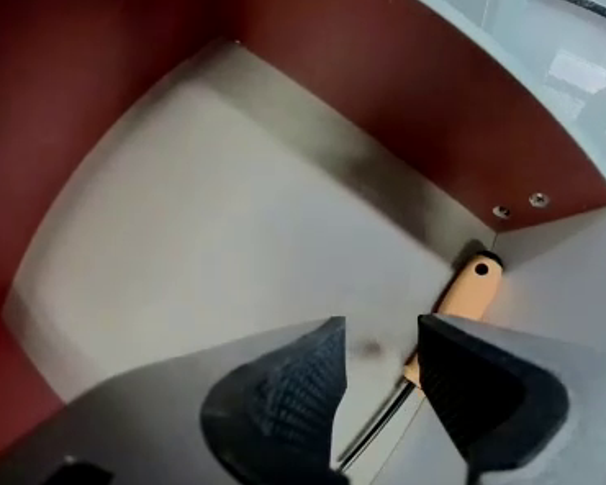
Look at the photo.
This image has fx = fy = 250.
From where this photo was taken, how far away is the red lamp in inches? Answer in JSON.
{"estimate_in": null}

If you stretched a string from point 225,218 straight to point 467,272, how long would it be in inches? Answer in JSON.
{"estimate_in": 6.2}

